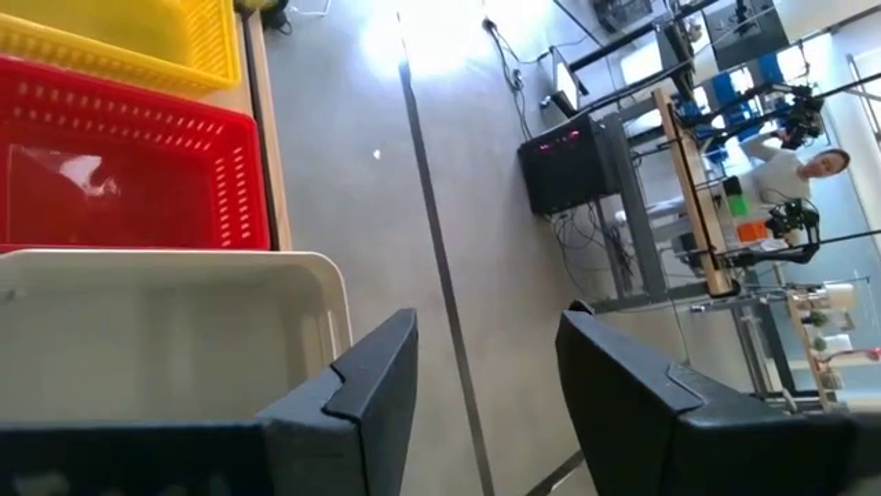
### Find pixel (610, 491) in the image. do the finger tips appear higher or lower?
In the image, the finger tips appear higher than pixel (610, 491).

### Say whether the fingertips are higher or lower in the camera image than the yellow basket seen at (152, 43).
In the camera image, the fingertips appear lower than the yellow basket seen at (152, 43).

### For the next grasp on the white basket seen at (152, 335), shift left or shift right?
Left, judging by the image.

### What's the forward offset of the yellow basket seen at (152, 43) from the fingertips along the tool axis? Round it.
Estimated 0.33 meters.

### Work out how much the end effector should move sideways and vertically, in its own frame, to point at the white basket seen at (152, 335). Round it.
To center the white basket seen at (152, 335) on the tool axis, the gripper moves 0.23 meters left and 0.12 meters down.

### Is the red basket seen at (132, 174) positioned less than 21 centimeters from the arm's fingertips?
Nope

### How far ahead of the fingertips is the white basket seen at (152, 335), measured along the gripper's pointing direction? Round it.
Still 0.19 meters.

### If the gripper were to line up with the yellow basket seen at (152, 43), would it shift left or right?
Left, I think.

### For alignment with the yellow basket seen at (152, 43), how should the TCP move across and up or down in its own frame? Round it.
The gripper should go 0.27 meters left and 0.09 meters up.

